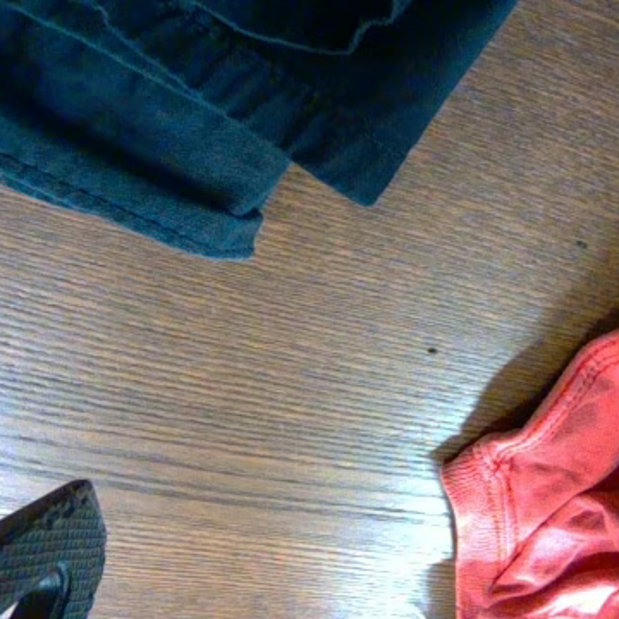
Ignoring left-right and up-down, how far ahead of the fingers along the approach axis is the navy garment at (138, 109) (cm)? I'd say 3.5 cm.
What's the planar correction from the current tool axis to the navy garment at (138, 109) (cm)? To line the gripper up with the navy garment at (138, 109) in its own frame, it should move 4.3 cm to the left and 6.1 cm up.
